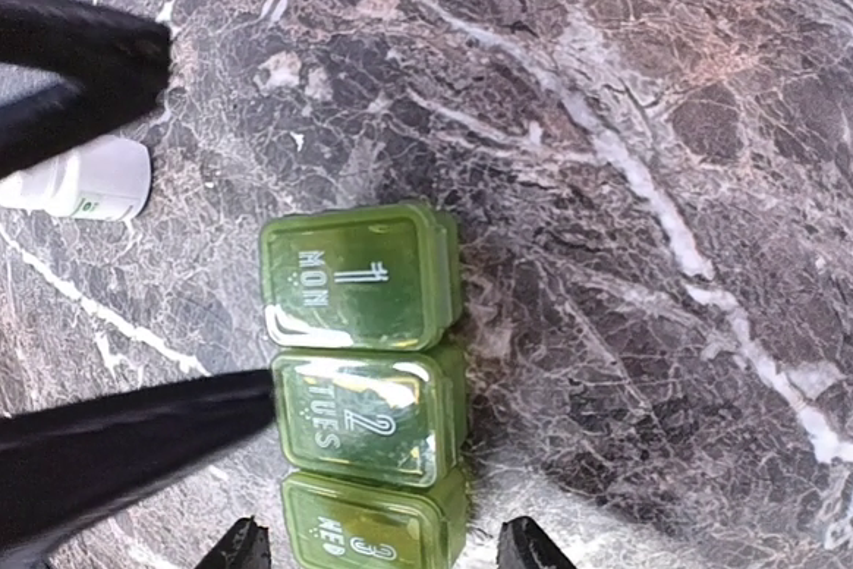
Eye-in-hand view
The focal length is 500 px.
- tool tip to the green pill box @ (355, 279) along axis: 3 centimeters
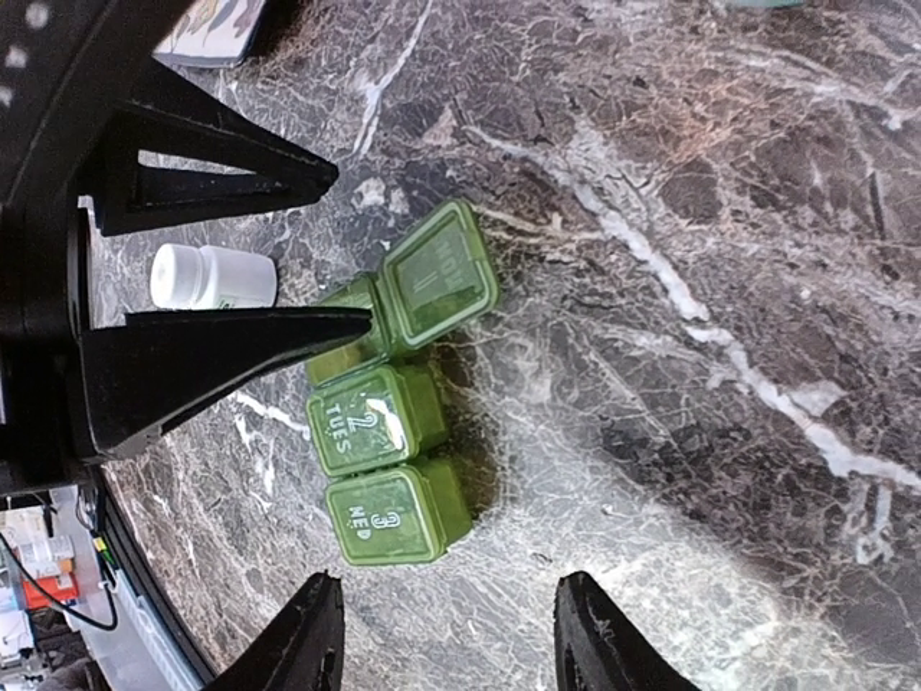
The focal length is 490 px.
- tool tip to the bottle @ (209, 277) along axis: 11 centimeters
